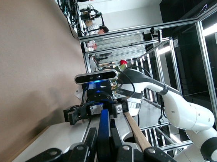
the depth at the handle located at 103,128, in mm? Number only.
Answer:
167
i need the depth for the spot at 49,23
Report lengths in mm. Number only.
Answer:
578
Please estimate how far the handle located at 103,128 lies from the spot at 211,118. Report lengths in mm. Number only.
Answer:
555
Which of these is closer to the viewer: the spot at 105,36 or the spot at 17,81?
Answer:
spot at 17,81
What distance separates the spot at 19,122 from the camera, in mm? Number only.
Answer:
283
How far are the spot at 49,23 and the spot at 65,138 from each other, in mm? Number only.
Answer:
476
